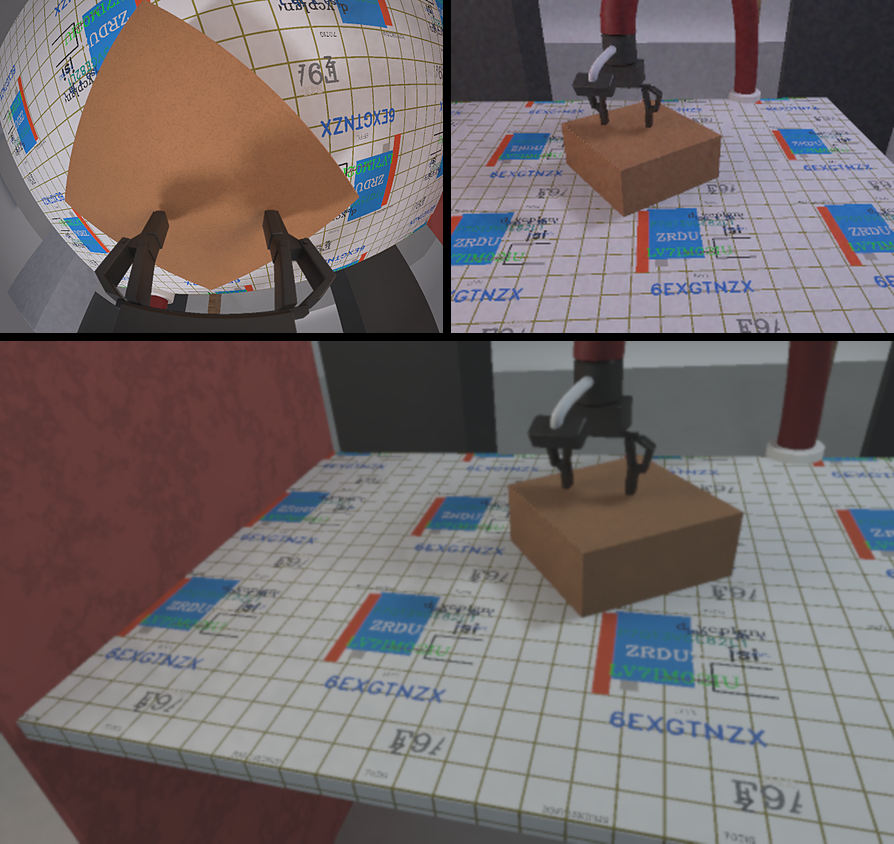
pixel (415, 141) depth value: 0.179m
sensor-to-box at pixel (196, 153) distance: 0.115m
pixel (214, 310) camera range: 1.403m
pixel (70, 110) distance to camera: 0.194m
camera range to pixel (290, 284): 0.073m
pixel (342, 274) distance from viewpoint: 0.783m
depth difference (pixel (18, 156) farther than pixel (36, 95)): 0.065m
